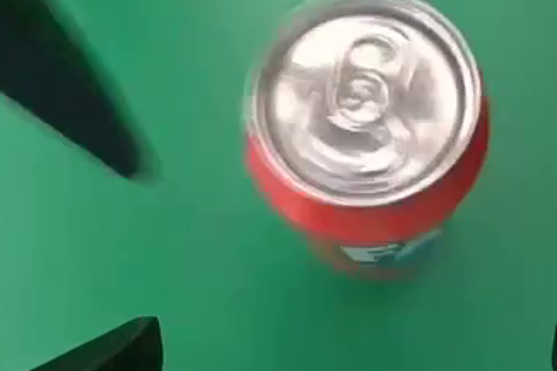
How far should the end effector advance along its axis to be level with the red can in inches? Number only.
1.2
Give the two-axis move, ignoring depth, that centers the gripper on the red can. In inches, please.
right by 0.1 and up by 1.5
